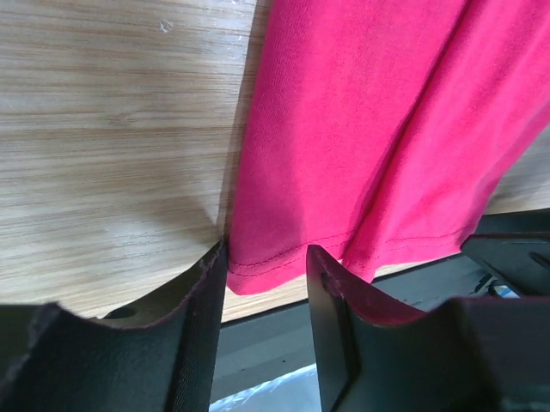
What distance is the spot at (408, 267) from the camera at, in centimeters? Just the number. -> 26.1
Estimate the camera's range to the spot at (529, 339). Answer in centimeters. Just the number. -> 3.2
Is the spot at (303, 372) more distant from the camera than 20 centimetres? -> Yep
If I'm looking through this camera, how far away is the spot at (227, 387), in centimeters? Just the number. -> 25.5
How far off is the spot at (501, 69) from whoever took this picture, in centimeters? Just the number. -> 14.1
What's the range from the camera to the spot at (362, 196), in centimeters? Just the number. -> 15.9
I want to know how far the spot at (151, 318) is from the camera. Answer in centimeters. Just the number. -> 6.8
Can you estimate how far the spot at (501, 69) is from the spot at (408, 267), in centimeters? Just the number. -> 16.0
